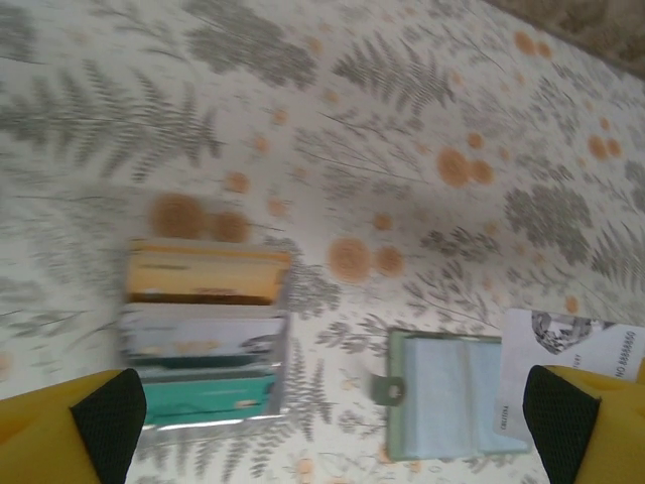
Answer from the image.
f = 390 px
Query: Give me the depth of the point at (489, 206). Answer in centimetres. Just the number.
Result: 43.7
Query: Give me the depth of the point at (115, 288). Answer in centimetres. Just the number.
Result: 26.9
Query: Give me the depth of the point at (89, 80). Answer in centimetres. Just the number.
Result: 29.6
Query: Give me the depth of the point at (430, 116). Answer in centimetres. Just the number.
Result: 43.4
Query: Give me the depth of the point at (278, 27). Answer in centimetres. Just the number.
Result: 38.0
